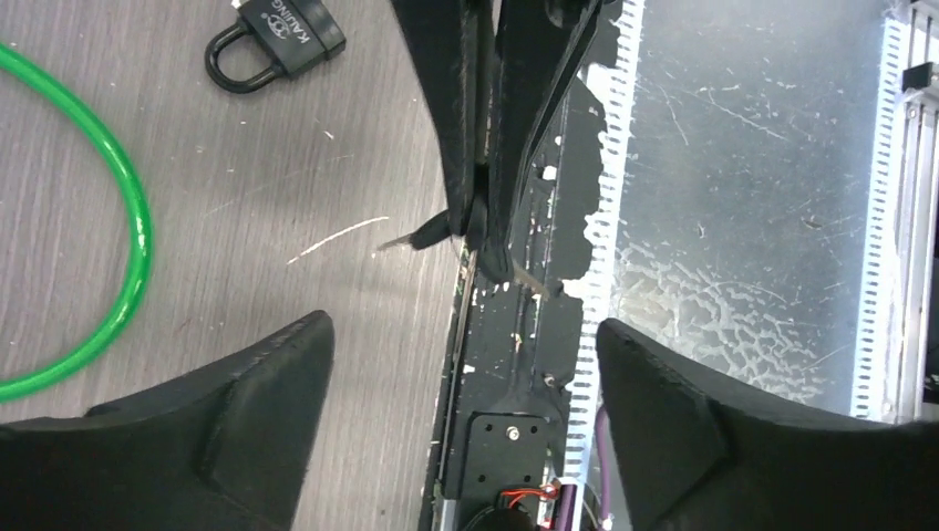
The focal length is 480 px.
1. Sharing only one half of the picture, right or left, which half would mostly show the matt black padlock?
left
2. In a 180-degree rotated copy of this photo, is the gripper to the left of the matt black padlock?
yes
